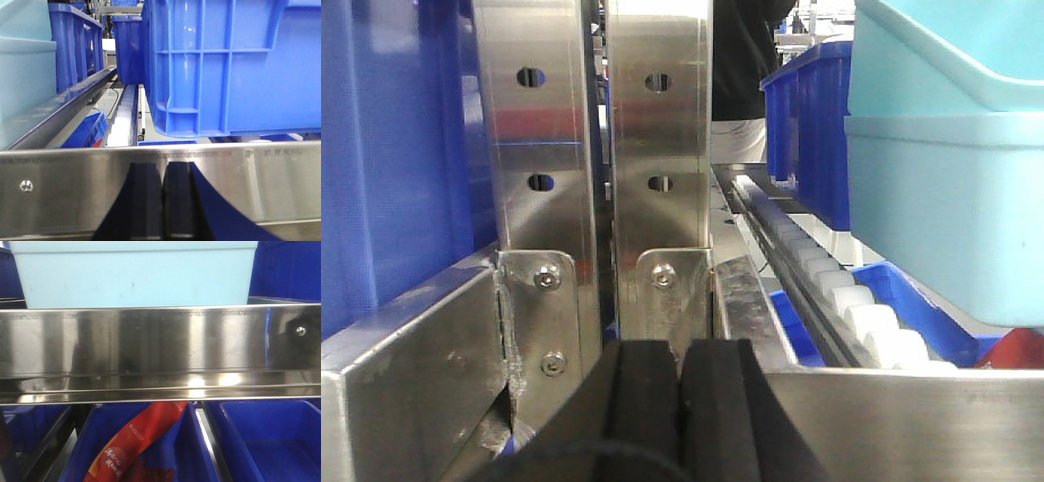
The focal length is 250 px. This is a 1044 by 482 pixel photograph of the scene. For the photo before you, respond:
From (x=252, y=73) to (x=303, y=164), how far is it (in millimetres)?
95

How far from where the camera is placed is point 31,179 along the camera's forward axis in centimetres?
18.5

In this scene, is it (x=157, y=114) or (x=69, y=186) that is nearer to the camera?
(x=69, y=186)

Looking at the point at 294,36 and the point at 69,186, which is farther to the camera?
the point at 294,36

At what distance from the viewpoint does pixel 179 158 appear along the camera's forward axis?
20.4cm

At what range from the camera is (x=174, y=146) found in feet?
0.676

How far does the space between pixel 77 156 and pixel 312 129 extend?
0.254 meters

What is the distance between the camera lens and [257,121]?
26.4 centimetres

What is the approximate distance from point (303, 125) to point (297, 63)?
2.77 inches

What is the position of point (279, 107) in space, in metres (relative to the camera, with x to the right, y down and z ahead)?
(0.125, -0.005, 0.262)

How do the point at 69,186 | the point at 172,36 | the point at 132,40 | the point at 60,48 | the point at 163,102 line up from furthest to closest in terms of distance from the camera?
the point at 132,40 > the point at 60,48 > the point at 163,102 > the point at 172,36 > the point at 69,186

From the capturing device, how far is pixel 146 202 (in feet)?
0.261

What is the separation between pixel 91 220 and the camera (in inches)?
7.40

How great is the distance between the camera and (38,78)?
381 millimetres

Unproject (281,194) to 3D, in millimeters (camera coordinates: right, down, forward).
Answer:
(98, 67, 203)

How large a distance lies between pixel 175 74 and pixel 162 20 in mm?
53

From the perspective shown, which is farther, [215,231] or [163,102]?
[163,102]

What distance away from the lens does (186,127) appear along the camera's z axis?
10.02 inches

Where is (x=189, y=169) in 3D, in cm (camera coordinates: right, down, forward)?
(1.2, 2.4, 10.2)

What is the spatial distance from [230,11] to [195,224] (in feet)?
0.649

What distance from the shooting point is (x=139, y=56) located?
2.069ft

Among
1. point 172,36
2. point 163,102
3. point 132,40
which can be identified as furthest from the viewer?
point 132,40

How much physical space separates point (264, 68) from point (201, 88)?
0.064 metres
